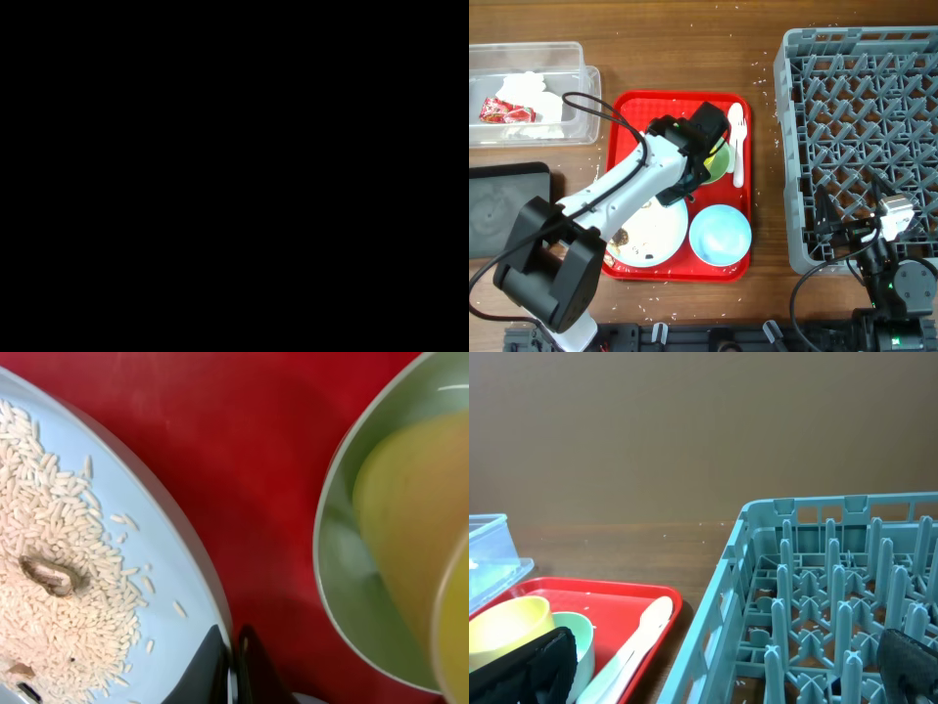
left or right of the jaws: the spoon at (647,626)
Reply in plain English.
The spoon at (647,626) is positioned to the gripper's left.

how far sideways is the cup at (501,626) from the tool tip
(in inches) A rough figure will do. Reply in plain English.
Seen from the wrist camera, the cup at (501,626) is offset from the fingertips by 8 in to the left.

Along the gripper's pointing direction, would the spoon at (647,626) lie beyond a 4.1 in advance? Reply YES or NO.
YES

